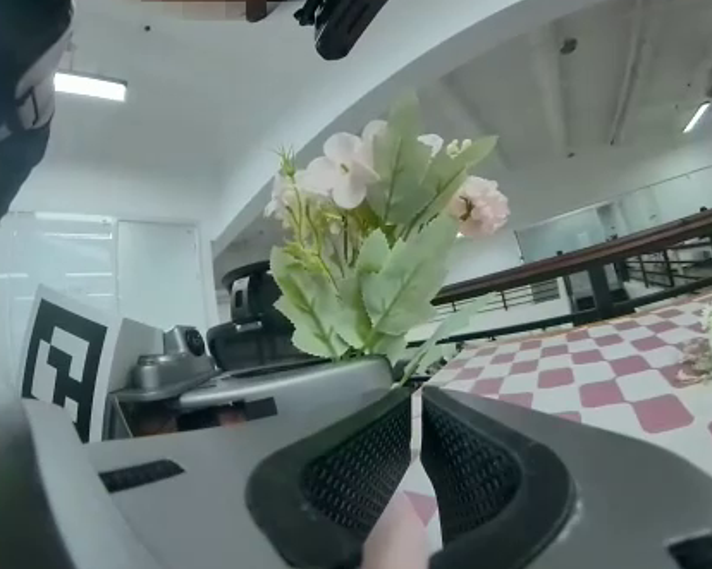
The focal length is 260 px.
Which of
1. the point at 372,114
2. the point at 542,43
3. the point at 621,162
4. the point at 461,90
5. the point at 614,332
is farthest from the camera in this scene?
the point at 621,162

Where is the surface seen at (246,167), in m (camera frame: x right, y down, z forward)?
(-1.291, -1.291, 2.803)

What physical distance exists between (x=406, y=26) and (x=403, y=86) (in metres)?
0.452

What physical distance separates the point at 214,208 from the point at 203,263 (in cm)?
83.5

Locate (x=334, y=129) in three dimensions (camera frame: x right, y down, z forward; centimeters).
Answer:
(-20.6, -116.8, 181.7)

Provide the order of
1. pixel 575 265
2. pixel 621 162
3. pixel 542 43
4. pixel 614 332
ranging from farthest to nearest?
1. pixel 621 162
2. pixel 542 43
3. pixel 575 265
4. pixel 614 332

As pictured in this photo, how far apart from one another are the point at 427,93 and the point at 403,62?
238.7cm

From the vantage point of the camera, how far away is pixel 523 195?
5625 mm

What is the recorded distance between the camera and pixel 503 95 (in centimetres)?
301.1

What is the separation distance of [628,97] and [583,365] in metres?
5.703

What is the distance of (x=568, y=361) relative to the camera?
0.475 meters

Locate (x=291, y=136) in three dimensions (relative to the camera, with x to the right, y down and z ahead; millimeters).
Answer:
(-620, -1287, 2135)

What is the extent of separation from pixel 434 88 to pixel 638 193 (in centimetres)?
598.9

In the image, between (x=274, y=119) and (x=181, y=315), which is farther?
(x=181, y=315)

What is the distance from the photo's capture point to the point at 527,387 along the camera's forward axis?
0.448 metres

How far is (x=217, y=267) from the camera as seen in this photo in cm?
600.7

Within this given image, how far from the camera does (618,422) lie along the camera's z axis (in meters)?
0.222

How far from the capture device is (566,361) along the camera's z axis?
478mm

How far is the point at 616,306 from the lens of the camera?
1.981 ft

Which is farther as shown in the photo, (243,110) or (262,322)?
(243,110)

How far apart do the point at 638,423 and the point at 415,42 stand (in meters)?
1.976

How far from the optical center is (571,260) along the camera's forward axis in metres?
0.794
